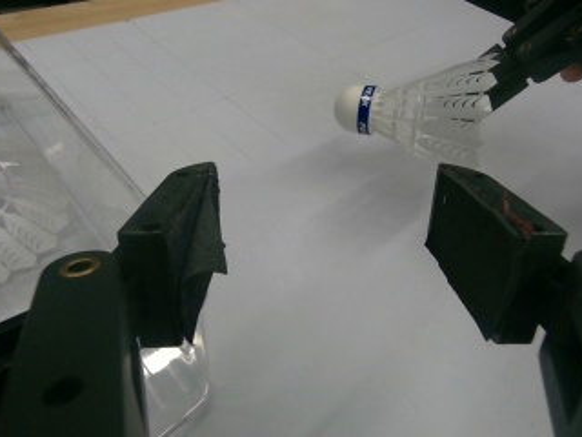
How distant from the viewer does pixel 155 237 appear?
0.074 metres

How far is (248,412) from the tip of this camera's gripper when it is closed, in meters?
0.100

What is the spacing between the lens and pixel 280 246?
0.216m

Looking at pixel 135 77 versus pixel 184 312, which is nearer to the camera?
pixel 184 312

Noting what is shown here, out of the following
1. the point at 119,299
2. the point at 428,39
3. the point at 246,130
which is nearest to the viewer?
the point at 119,299

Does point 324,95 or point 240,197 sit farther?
point 324,95

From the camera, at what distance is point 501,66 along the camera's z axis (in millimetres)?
192

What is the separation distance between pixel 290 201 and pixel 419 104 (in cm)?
9.2

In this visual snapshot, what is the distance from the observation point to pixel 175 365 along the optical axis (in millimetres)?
167

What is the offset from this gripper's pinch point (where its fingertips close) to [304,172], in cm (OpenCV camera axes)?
(0.0, -2.6, 15.2)

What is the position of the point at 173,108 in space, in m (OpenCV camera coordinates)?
(-0.085, -0.080, 0.290)

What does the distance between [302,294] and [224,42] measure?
0.271m

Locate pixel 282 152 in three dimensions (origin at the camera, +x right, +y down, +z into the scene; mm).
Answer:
(-5, -45, 271)

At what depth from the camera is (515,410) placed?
169mm

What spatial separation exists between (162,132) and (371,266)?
0.165 m

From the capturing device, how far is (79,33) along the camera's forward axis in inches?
13.64

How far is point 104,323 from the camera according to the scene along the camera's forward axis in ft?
0.202

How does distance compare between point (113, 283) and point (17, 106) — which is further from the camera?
point (17, 106)

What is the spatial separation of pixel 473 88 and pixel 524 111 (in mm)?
221

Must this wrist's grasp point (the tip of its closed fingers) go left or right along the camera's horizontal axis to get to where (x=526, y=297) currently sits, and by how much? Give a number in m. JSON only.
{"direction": "right", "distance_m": 0.038}

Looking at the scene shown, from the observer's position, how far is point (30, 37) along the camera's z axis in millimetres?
363

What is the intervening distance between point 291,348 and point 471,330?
0.092 metres

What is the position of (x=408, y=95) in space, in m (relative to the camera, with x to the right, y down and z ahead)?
(0.058, -0.061, 0.194)

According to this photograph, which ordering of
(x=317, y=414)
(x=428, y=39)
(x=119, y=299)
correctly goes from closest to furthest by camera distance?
(x=119, y=299) → (x=317, y=414) → (x=428, y=39)

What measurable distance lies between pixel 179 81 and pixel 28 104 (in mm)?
133

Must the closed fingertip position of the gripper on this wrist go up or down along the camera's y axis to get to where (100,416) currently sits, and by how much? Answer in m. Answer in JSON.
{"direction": "down", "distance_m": 0.028}

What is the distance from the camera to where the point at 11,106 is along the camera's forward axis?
10.16 inches
